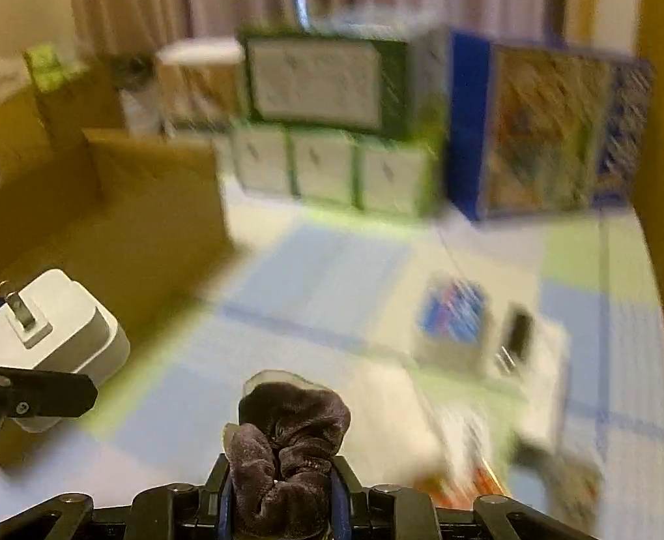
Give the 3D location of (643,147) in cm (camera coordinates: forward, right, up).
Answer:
(62.8, 48.0, 20.8)

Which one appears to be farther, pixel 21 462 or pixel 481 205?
pixel 481 205

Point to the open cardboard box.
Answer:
(74, 225)

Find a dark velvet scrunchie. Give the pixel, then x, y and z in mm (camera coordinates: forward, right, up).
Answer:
(286, 454), at (126, -12, -50)

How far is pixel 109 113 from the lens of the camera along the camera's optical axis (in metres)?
1.446

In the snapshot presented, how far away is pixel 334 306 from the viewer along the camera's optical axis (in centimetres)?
46.7

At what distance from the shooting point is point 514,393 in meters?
0.377

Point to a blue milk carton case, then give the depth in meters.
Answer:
(556, 134), 0.542 meters

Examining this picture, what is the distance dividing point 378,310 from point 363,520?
37.2 centimetres

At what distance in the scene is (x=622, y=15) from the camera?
23.24 inches

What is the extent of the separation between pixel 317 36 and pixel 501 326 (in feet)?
1.186

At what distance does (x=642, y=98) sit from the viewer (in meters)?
0.542

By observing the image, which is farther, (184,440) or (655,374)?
(655,374)

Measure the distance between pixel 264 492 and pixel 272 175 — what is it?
0.550 m

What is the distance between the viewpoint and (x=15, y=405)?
13.9 centimetres

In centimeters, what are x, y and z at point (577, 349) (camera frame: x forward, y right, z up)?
(41.7, 23.4, -6.6)

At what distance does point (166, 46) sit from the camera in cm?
162.0

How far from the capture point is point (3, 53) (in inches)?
60.22

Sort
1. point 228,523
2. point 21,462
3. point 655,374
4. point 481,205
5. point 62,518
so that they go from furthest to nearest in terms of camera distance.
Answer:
point 481,205 → point 655,374 → point 21,462 → point 228,523 → point 62,518

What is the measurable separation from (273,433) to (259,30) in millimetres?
515
